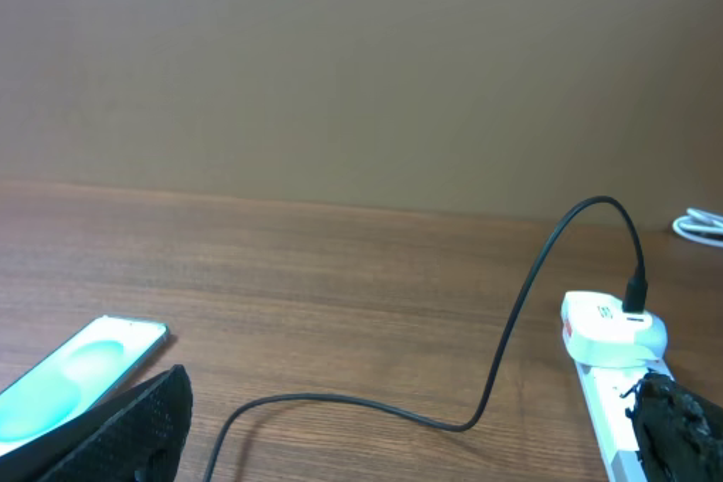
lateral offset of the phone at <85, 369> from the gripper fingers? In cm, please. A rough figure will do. Something like 24 cm left.
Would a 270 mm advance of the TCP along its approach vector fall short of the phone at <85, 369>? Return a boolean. false
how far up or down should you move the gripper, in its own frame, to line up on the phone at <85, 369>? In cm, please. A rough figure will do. It's 16 cm down.
